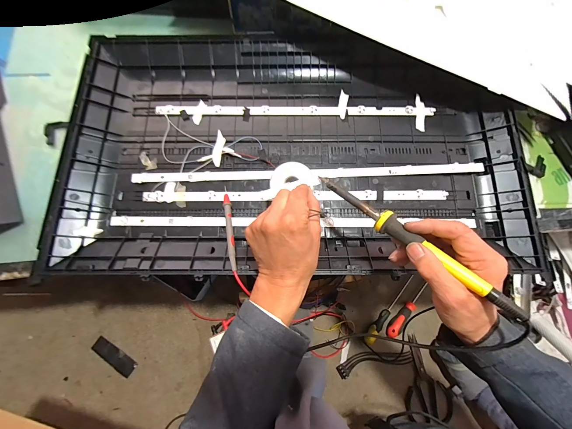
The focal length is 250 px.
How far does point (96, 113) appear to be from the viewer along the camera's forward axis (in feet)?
1.421

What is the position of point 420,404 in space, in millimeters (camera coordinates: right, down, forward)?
(318, 451, 603)

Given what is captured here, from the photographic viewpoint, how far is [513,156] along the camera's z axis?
0.404 metres

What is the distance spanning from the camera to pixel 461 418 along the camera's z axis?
1.958 feet

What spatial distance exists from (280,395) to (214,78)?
0.500m

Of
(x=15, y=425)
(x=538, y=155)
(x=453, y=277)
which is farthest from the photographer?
(x=538, y=155)

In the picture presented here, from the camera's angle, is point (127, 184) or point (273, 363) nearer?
point (273, 363)

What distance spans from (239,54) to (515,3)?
1.917 ft

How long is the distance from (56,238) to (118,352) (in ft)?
1.255

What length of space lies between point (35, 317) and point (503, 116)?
1.073 metres

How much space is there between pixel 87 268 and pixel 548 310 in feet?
3.354

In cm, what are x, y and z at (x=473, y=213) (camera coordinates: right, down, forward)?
(30.7, -0.1, 41.5)

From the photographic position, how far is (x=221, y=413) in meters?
0.249

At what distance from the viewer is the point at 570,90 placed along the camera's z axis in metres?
0.436

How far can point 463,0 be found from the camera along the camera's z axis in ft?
1.514

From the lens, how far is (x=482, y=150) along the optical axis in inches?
16.83

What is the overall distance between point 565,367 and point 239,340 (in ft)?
1.057

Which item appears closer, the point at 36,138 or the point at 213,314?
the point at 36,138

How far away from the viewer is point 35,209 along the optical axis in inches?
15.72

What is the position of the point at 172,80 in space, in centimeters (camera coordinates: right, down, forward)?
(-20.9, -24.7, 46.7)

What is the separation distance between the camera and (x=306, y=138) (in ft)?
1.456

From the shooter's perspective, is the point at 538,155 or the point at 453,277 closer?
the point at 453,277

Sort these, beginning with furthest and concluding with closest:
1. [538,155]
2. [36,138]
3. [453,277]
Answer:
[538,155]
[36,138]
[453,277]
